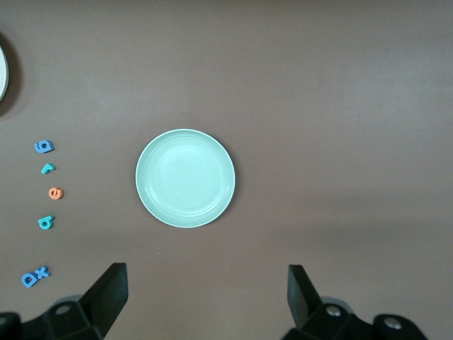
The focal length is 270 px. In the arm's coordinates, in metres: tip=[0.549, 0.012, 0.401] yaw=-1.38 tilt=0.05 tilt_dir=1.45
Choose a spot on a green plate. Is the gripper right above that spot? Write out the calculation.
Green plate: pixel (185, 173)
Spot straight below the gripper: (229, 181)
Gap right in the image ≈ -0.091 m
Gap up in the image ≈ 0.015 m
Image right, in the arm's axes = (cos(yaw), sin(yaw)) = (cos(-1.38), sin(-1.38)) = (0.190, -0.982)
Image up, in the arm's axes = (-sin(yaw), cos(yaw)) = (0.982, 0.190)
Move = gap right × image right + gap up × image up = -0.091 × (0.190, -0.982) + 0.015 × (0.982, 0.190) = (-0.003, 0.092) m
Target = tip + move = (0.549, 0.012) + (-0.003, 0.092) = (0.546, 0.104) m
Length of the move = √((-0.003)² + 0.092²) = 0.092 m
Lined up (within 0.02 m)? 0.092 ≥ 0.02, so no
